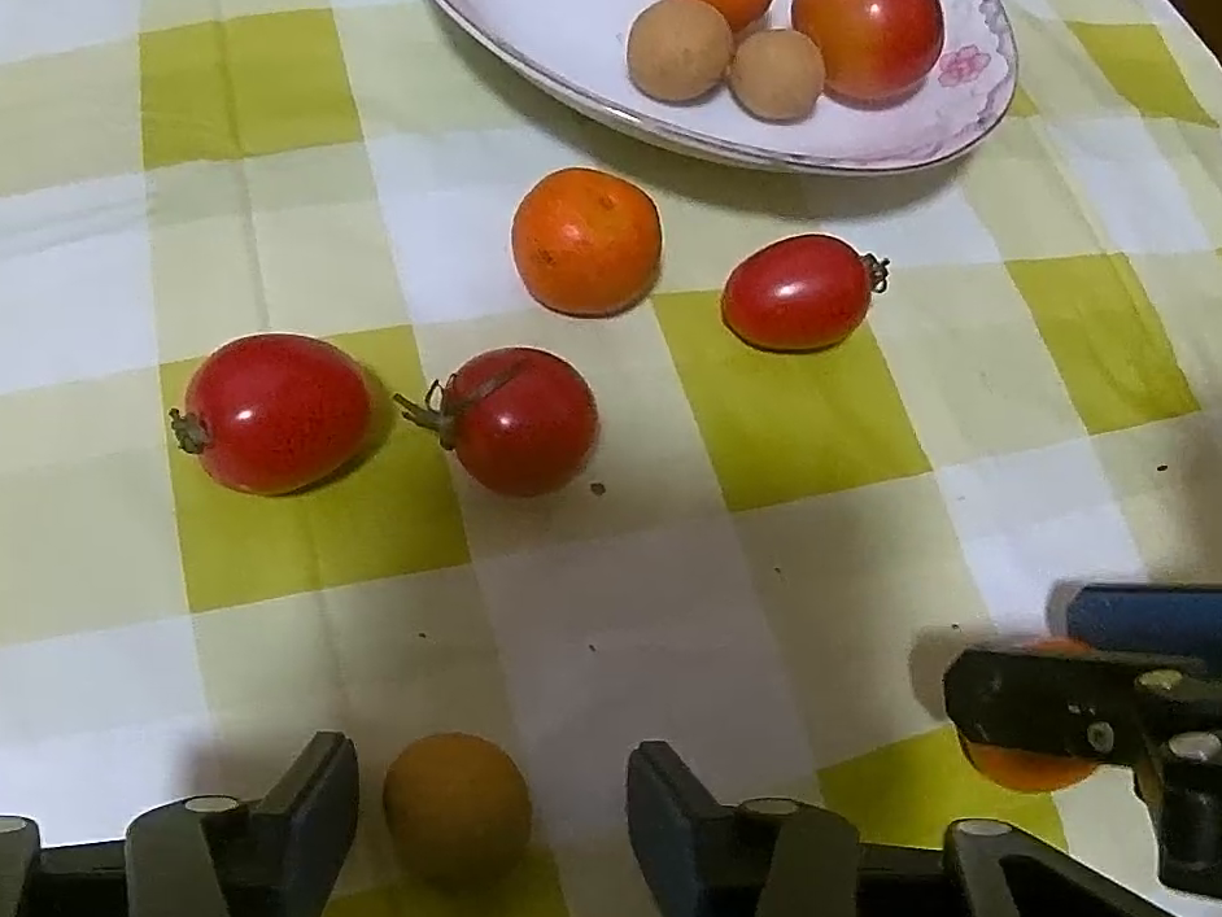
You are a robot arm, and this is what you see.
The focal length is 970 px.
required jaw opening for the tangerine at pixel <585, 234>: 3.2 cm
